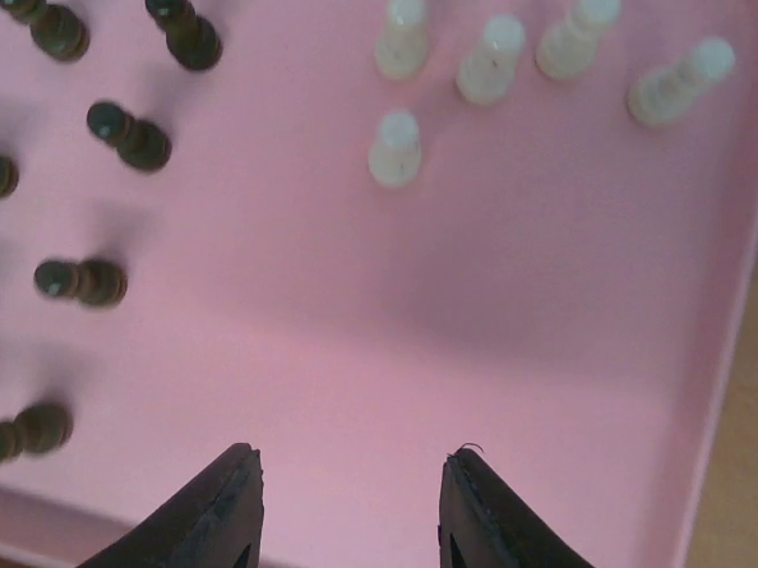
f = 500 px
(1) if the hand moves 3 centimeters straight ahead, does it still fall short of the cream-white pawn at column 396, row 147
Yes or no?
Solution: yes
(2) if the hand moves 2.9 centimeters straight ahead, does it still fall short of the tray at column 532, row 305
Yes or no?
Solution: yes
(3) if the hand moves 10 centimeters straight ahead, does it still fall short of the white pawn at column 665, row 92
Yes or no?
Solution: no
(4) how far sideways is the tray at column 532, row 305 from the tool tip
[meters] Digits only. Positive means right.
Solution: 0.052
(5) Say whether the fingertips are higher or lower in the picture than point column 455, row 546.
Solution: higher
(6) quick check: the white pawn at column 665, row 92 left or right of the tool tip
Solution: right
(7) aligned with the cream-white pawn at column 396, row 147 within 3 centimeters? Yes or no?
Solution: no
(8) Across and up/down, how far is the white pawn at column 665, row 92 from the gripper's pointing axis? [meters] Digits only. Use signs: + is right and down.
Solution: [0.083, -0.064]
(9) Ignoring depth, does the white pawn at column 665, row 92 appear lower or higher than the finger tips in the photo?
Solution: higher
